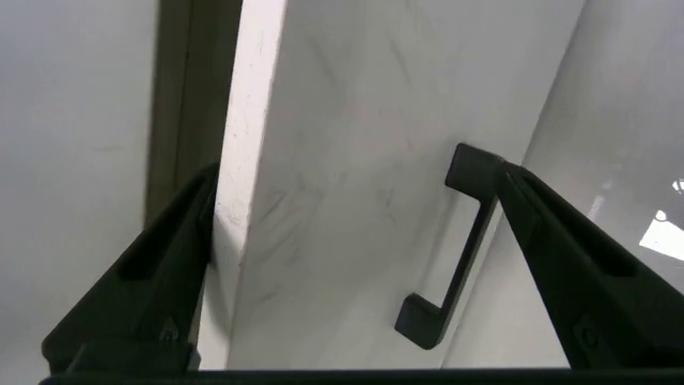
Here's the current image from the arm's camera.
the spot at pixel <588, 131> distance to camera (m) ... 0.208
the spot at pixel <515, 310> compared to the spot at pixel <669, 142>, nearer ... spot at pixel <669, 142>
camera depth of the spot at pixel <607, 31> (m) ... 0.197
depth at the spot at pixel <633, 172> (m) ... 0.196
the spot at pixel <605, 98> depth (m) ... 0.201
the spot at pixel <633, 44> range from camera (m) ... 0.190
